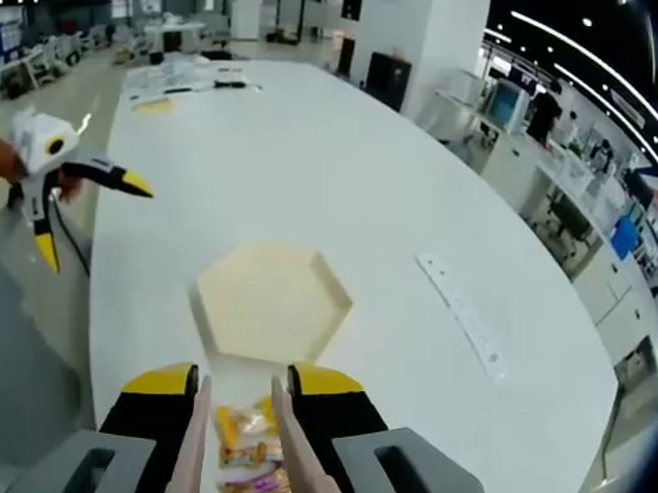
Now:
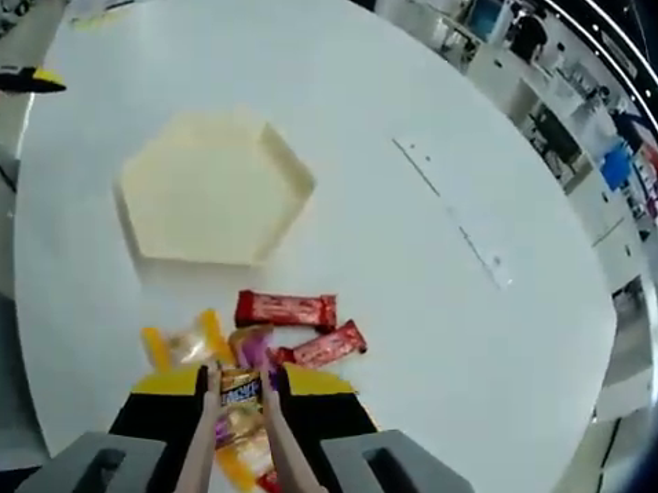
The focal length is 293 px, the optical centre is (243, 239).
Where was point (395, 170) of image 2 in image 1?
[415, 285]
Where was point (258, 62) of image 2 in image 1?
[306, 180]
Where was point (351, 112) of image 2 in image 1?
[383, 232]
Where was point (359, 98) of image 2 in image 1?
[390, 218]
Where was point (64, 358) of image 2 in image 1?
hidden
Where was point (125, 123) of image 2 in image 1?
[196, 229]
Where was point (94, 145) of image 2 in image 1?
[168, 245]
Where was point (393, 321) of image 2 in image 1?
[403, 408]
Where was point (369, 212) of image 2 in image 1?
[391, 324]
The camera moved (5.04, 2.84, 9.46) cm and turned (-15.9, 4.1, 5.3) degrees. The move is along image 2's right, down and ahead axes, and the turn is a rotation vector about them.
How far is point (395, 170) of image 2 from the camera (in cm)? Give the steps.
Match in image 1: (415, 285)
Lens distortion: too large to triangulate
Estimated depth ~ 38.0 cm
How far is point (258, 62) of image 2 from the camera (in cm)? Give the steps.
Match in image 1: (306, 180)
Lens distortion: too large to triangulate
Estimated depth ~ 50.6 cm
